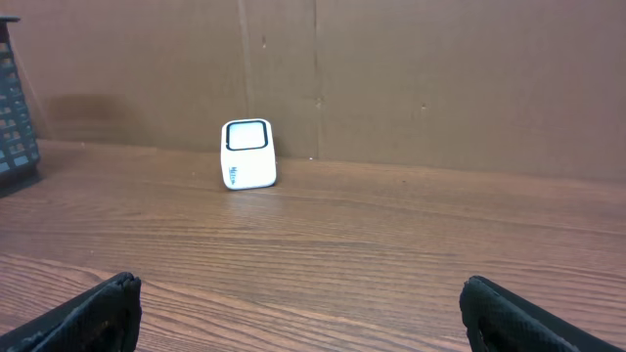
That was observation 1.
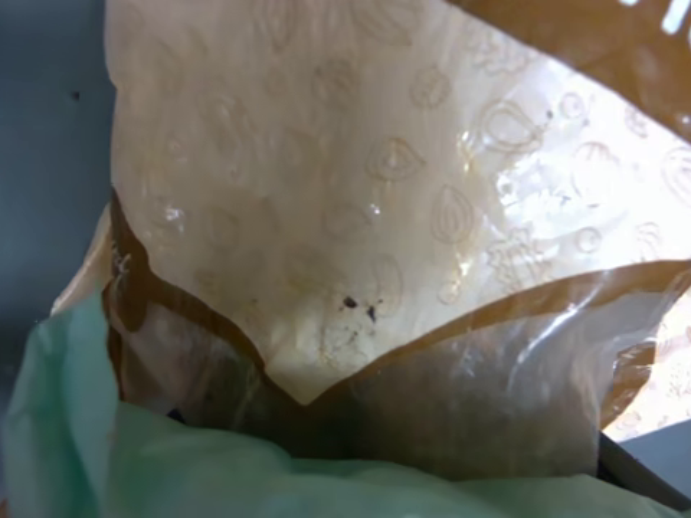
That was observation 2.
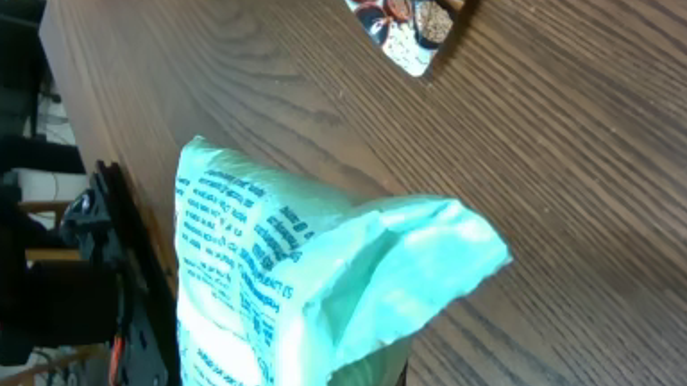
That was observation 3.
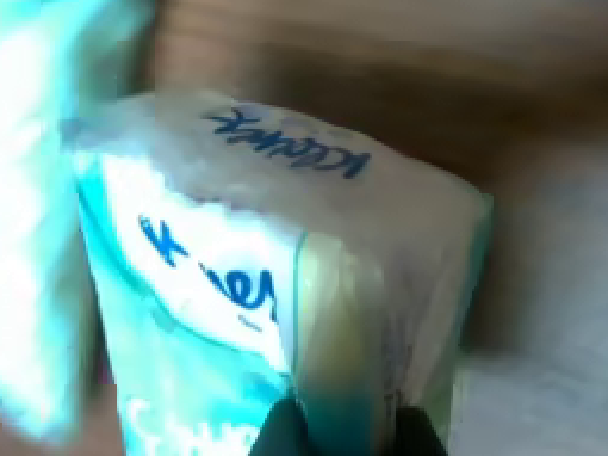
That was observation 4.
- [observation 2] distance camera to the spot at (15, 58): 82 millimeters
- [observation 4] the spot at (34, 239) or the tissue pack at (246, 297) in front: The tissue pack at (246, 297)
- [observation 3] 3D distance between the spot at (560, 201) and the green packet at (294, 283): 167 millimeters
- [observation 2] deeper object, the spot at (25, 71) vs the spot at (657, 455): The spot at (657, 455)
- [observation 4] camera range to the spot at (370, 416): 78 millimeters
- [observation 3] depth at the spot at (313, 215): 85 millimeters
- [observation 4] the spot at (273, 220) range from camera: 78 millimeters
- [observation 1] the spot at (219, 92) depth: 655 millimeters
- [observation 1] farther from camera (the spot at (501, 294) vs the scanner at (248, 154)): The scanner at (248, 154)
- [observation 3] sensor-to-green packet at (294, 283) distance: 74 millimeters
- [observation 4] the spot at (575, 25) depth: 100 millimeters
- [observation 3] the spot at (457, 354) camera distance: 242 millimeters
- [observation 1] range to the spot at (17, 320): 311 millimeters
